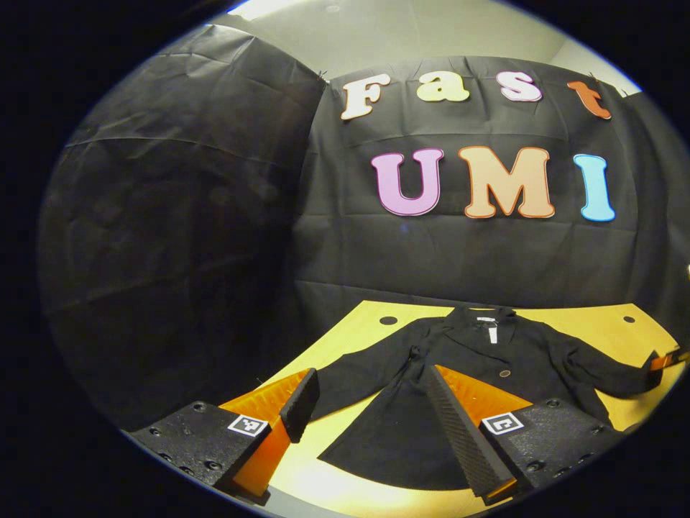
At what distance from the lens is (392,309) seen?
26.99 inches

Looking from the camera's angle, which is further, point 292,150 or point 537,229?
point 292,150

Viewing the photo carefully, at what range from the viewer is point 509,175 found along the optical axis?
59.7 cm

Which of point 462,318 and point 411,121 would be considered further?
point 411,121

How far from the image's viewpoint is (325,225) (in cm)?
104.1

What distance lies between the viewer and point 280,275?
960 millimetres

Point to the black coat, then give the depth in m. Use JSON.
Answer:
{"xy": [464, 351], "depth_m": 0.408}

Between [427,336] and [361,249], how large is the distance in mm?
561

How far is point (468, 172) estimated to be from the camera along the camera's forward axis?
69.2 centimetres

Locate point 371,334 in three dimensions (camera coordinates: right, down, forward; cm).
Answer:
(6.1, 21.3, 53.3)

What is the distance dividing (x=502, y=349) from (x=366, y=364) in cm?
30.3

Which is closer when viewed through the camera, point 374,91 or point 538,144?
point 538,144

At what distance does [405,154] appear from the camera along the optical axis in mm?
825

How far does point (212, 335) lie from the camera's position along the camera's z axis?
23.36 inches

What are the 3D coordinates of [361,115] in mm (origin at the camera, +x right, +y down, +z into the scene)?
(52, -794, 908)

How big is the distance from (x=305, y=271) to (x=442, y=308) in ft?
2.093

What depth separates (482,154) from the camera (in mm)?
637

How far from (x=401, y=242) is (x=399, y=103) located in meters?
0.734
